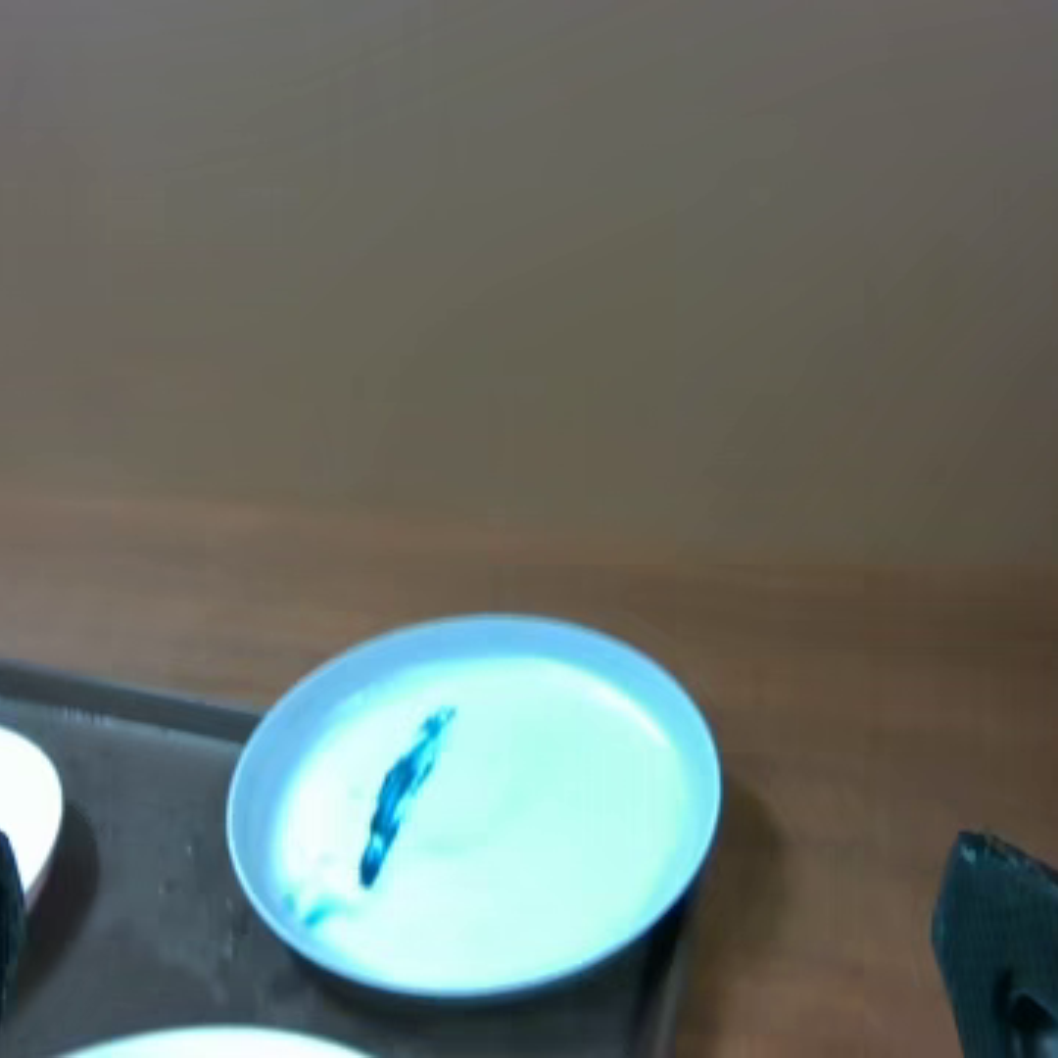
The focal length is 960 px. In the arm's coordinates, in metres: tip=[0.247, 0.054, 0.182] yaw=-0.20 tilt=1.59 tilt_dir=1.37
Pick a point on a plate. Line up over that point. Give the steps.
Plate: at (477, 792)
Where the gripper would land: below the picture
Error right in the picture ≈ -0.008 m
Error up in the picture ≈ 0.231 m
Picture right, in the arm's axes = (cos(yaw), sin(yaw)) = (cos(-0.20), sin(-0.20)) = (0.980, -0.199)
Picture up, in the arm's axes = (-sin(yaw), cos(yaw)) = (0.199, 0.980)
Move = error right × picture right + error up × picture up = -0.008 × (0.980, -0.199) + 0.231 × (0.199, 0.980) = (0.038, 0.228) m
Target = tip + move = (0.247, 0.054) + (0.038, 0.228) = (0.285, 0.282) m
Length of the move = √(0.038² + 0.228²) = 0.231 m
Lined up to begin with (within 0.02 m)? 0.231 ≥ 0.02, so no
